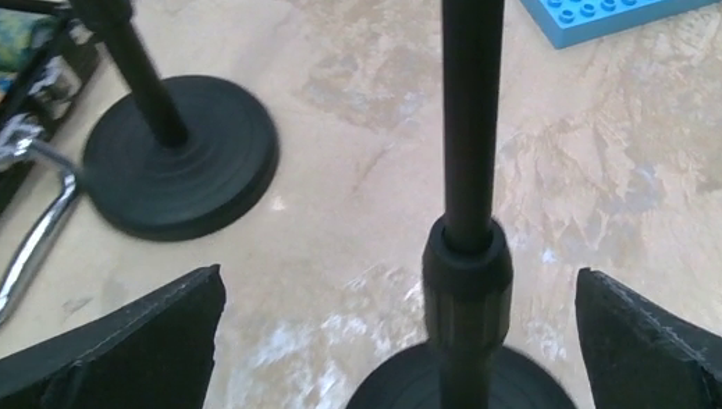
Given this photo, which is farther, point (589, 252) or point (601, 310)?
point (589, 252)

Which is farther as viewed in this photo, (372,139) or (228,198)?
(372,139)

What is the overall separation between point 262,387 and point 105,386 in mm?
201

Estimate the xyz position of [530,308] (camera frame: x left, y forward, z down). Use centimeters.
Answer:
(-8.7, 29.8, 5.3)

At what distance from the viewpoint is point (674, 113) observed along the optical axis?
13.89 inches

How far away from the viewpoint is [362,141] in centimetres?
36.0

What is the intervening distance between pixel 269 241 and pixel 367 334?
0.08m

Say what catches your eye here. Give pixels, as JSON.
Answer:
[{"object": "stand pole", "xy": [473, 124]}]

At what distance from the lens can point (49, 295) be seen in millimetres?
325

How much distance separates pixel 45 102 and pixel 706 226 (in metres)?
0.38

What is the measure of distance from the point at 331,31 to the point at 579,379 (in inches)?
10.69

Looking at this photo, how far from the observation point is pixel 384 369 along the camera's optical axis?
0.28 metres

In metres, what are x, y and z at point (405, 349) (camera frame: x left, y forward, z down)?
(-0.022, 0.288, 0.069)

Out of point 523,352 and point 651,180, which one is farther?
point 651,180

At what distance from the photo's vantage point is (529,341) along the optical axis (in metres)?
0.29

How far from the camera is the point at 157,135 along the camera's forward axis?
1.101 feet

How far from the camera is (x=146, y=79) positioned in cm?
30.2

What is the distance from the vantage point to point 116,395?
102mm
